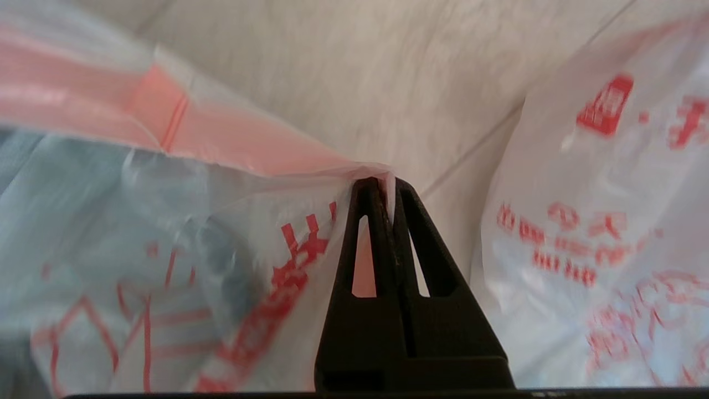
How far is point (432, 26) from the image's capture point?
13.45 inches

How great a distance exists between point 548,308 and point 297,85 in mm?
306

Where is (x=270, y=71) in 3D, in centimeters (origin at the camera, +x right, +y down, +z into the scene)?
(-8.2, -12.1, 33.5)

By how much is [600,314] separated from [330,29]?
0.349 meters

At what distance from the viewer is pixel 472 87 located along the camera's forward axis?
35.7cm

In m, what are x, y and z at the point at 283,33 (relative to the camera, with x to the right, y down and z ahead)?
(-0.069, -0.155, 0.329)

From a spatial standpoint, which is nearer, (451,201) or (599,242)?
(599,242)

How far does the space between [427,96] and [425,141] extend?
0.044m

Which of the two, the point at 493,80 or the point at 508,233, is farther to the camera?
the point at 493,80

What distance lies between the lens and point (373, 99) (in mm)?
348

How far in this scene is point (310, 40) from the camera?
0.333m

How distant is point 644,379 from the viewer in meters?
0.323

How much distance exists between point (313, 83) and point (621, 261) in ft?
0.956

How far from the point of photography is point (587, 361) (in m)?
0.334

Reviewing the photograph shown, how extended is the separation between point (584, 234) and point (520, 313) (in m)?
0.118

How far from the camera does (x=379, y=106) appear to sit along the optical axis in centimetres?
35.0

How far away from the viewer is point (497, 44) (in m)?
0.352

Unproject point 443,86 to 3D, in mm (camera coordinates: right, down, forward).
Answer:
(84, -113, 353)

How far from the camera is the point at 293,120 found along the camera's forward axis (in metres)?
0.346

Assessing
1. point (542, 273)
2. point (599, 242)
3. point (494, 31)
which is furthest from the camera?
point (494, 31)

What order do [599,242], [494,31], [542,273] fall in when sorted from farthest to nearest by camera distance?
[494,31] → [542,273] → [599,242]

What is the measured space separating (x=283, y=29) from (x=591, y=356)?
1.373 ft
